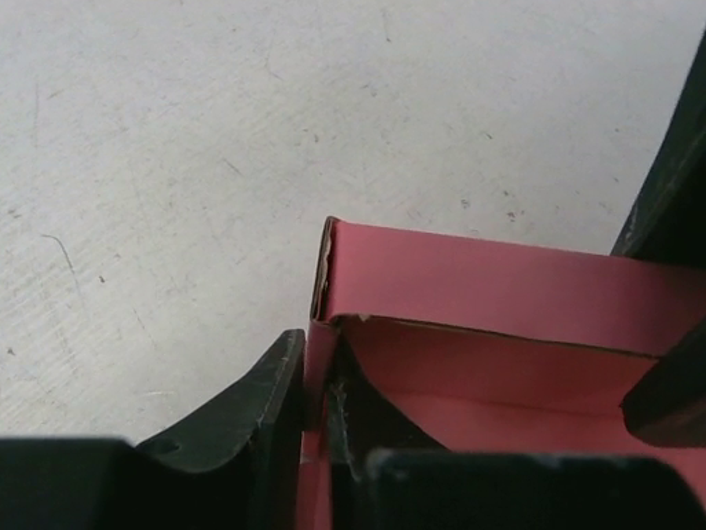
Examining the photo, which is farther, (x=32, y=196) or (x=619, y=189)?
(x=619, y=189)

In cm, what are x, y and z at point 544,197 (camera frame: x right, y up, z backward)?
(7.4, 2.6, -21.5)

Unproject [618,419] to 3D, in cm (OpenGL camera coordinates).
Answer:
(8.0, -4.7, -16.5)

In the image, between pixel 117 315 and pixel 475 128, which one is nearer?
pixel 117 315

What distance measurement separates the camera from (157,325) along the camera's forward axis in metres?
0.172

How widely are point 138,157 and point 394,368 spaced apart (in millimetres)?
130

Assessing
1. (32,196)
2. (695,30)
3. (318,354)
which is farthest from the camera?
(695,30)

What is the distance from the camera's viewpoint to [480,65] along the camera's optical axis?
0.820 ft

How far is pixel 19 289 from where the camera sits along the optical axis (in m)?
0.173

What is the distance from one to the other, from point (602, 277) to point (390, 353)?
0.187 feet

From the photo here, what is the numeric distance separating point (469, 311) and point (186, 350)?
10.7cm

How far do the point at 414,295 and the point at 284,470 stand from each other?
40 mm

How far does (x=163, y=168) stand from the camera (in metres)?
0.204

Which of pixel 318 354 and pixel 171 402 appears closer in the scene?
pixel 318 354

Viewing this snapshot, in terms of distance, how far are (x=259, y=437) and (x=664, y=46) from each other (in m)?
0.285

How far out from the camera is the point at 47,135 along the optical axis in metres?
0.206

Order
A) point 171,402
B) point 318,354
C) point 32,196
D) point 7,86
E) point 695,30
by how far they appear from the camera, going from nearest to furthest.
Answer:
point 318,354, point 171,402, point 32,196, point 7,86, point 695,30

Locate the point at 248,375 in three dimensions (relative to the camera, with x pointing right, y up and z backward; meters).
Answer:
(-0.021, -0.022, -0.107)

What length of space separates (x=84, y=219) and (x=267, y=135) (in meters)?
0.076

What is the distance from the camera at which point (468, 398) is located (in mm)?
158

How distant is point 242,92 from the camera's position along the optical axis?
22.7 cm

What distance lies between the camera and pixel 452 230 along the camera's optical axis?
7.98 inches

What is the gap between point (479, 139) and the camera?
0.744ft
